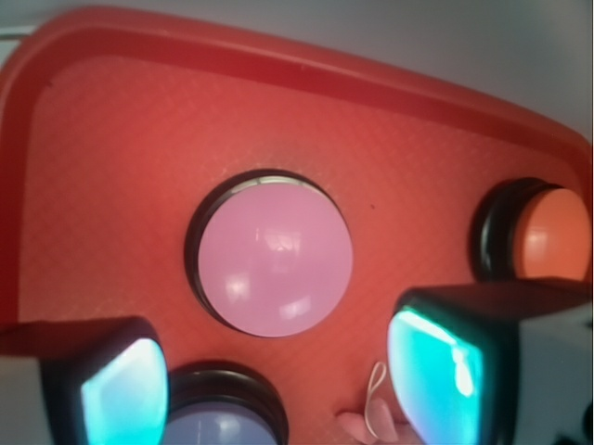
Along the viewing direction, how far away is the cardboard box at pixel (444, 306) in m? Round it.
cardboard box not found
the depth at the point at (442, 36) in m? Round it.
0.17
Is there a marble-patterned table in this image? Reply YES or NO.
NO
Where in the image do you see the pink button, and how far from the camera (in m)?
(273, 256), 0.14m
